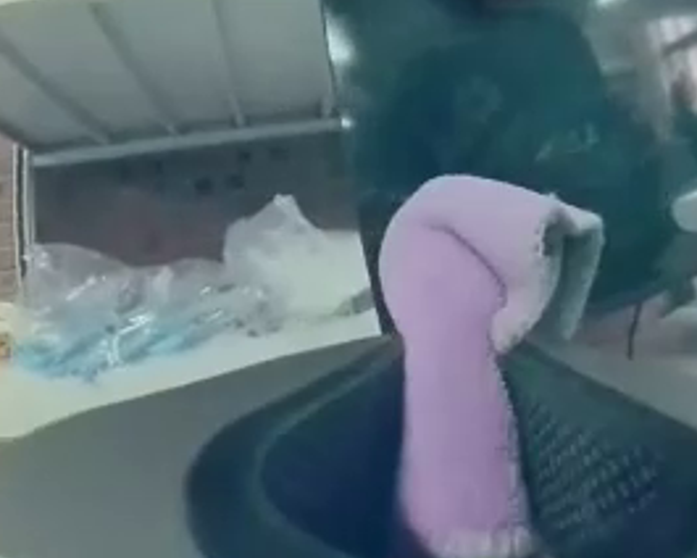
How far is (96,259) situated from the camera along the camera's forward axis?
0.371 meters

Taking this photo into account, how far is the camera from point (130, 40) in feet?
1.662

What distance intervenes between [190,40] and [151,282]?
0.358m

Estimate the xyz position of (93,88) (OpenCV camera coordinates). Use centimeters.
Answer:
(-49.2, -30.9, 64.9)

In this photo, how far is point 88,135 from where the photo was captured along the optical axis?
0.879 meters

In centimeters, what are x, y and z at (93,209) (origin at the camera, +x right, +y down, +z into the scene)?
(-66.7, -14.0, 99.4)

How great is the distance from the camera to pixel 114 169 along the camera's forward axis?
99.4 cm

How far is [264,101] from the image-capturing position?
76.2 centimetres

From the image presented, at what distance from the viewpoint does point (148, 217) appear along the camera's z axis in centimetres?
101.4

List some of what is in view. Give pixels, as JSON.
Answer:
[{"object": "cloth", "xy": [458, 382]}, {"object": "TV", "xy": [558, 1]}]

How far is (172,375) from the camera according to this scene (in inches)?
14.61

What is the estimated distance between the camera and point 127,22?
0.454 metres
